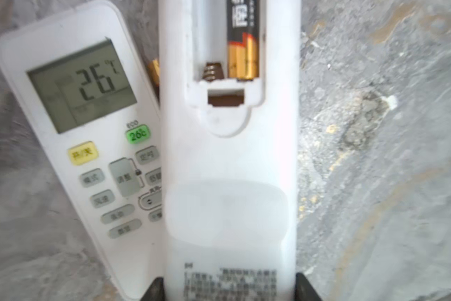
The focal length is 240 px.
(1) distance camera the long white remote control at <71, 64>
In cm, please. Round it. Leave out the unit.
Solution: 10
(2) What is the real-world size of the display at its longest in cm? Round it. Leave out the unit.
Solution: 4
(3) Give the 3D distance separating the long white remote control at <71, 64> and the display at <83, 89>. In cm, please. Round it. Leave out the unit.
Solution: 1
